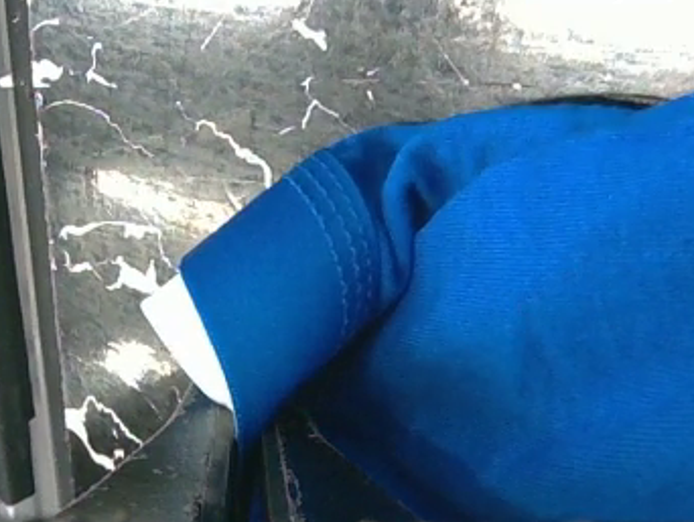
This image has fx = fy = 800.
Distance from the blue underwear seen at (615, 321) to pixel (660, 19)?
The segment joining pixel (660, 19) and the blue underwear seen at (615, 321) has a length of 0.039 m.

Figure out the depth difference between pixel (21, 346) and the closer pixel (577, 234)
Pixel (21, 346) is farther from the camera than pixel (577, 234) by 0.157 m.

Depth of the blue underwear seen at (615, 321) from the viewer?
The blue underwear seen at (615, 321) appears at a camera distance of 0.110 m.

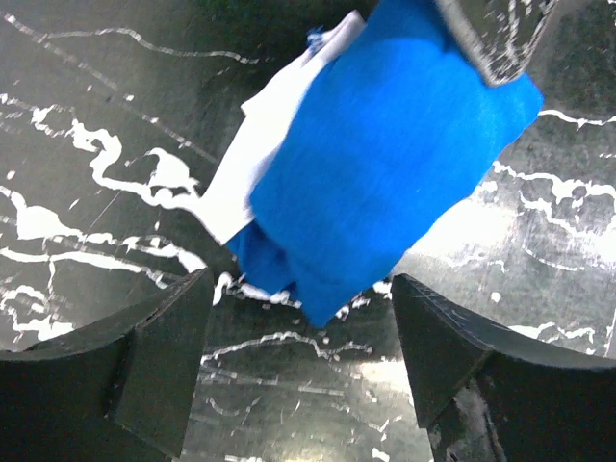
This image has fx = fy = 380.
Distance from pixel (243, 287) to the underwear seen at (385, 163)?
The segment joining the underwear seen at (385, 163) and pixel (243, 287) has a length of 0.083 m.

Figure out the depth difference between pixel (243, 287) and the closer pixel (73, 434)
Pixel (243, 287) is farther from the camera than pixel (73, 434) by 0.096 m.

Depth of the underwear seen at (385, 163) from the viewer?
The underwear seen at (385, 163) appears at a camera distance of 0.112 m.

